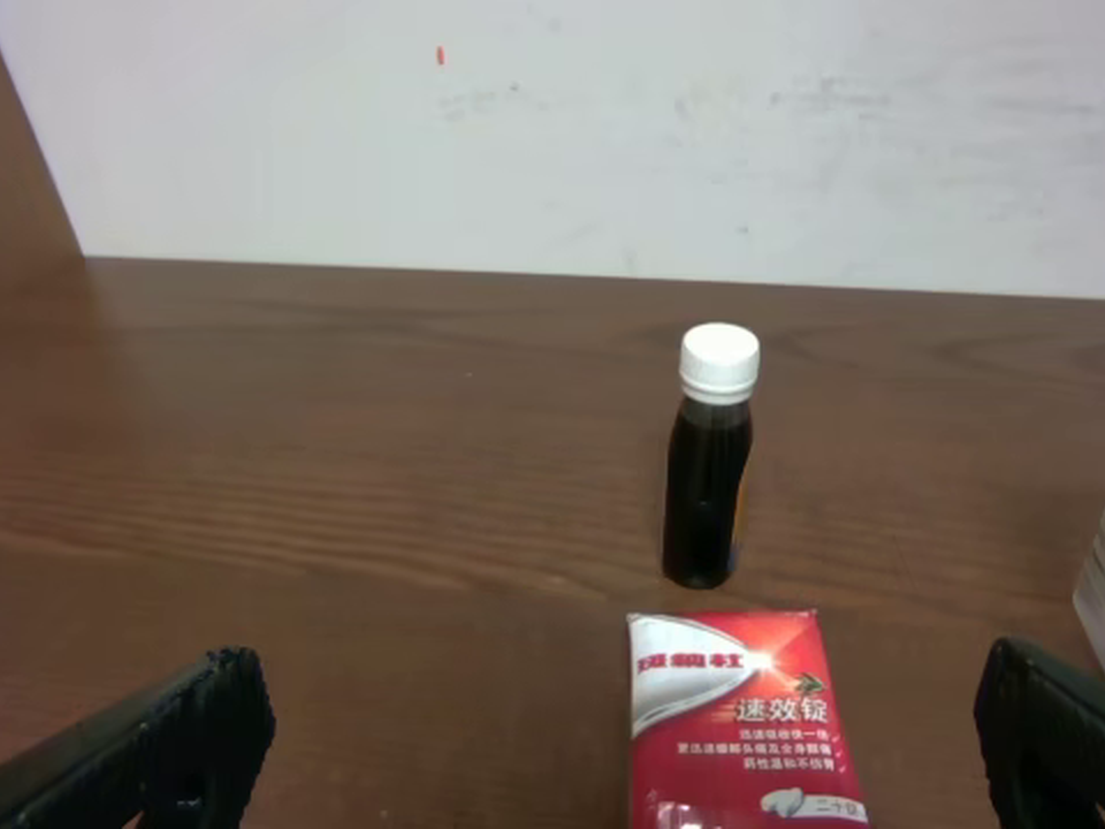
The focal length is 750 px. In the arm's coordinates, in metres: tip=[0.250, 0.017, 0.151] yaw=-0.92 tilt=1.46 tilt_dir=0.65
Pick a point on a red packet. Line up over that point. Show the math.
Red packet: pixel (742, 758)
Spot straight below the gripper: below the image
Gap right in the image ≈ 0.042 m
Gap up in the image ≈ 0.072 m
Image right, in the arm's axes = (cos(yaw), sin(yaw)) = (cos(-0.92), sin(-0.92)) = (0.606, -0.796)
Image up, in the arm's axes = (-sin(yaw), cos(yaw)) = (0.796, 0.606)
Move = gap right * image right + gap up * image up = 0.042 * (0.606, -0.796) + 0.072 * (0.796, 0.606) = (0.083, 0.010) m
Target = tip + move = (0.250, 0.017) + (0.083, 0.010) = (0.333, 0.027) m
Length of the move = sqrt(0.083^2 + 0.010^2) = 0.084 m
Lined up already (within 0.02 m)? 0.084 >= 0.02, so no
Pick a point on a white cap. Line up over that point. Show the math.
White cap: pixel (721, 346)
Spot straight below the gripper: below the image
Gap right in the image ≈ 0.043 m
Gap up in the image ≈ 0.190 m
Image right, in the arm's axes = (cos(yaw), sin(yaw)) = (cos(-0.92), sin(-0.92)) = (0.606, -0.796)
Image up, in the arm's axes = (-sin(yaw), cos(yaw)) = (0.796, 0.606)
Move = gap right * image right + gap up * image up = 0.043 * (0.606, -0.796) + 0.190 * (0.796, 0.606) = (0.177, 0.081) m
Target = tip + move = (0.250, 0.017) + (0.177, 0.081) = (0.427, 0.098) m
Length of the move = sqrt(0.177^2 + 0.081^2) = 0.195 m
Lined up already (within 0.02 m)? 0.195 >= 0.02, so no
